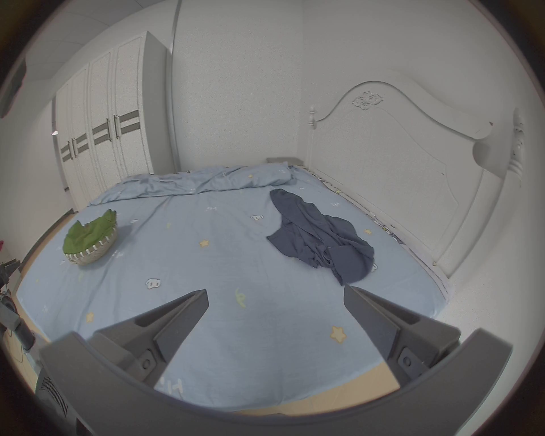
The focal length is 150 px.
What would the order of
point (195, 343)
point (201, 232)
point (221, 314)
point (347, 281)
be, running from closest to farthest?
point (195, 343) → point (221, 314) → point (347, 281) → point (201, 232)

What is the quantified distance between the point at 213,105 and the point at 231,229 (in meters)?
1.659

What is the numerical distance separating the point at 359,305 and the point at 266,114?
194.9 cm

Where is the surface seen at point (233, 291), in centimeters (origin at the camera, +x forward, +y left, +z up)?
(32.3, 9.1, -17.3)

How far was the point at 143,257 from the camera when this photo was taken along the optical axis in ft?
1.243

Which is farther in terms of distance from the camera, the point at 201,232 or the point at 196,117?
the point at 196,117

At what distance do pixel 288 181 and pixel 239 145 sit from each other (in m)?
1.094

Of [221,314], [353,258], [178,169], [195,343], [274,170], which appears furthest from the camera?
[178,169]

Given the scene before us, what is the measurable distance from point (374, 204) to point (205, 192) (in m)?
0.921

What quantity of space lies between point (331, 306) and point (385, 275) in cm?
20.5

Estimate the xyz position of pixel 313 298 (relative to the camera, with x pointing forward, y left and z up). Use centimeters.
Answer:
(31.1, -9.6, -18.6)

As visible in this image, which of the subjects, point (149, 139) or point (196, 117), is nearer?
point (149, 139)

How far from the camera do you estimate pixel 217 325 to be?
0.250 metres

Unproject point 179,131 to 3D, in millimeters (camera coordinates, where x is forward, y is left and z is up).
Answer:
(1429, 1106, 1039)

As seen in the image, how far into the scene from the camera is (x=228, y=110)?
1.435 m

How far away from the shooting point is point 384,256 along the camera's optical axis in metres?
0.411

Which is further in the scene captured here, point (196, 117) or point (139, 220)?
point (196, 117)

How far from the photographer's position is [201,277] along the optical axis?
348mm

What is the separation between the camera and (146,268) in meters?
0.346

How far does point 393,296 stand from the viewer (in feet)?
0.939

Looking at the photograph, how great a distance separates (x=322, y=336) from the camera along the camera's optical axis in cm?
23.5

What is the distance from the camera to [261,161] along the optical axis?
1806 mm

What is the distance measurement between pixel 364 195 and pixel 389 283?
51.5 cm
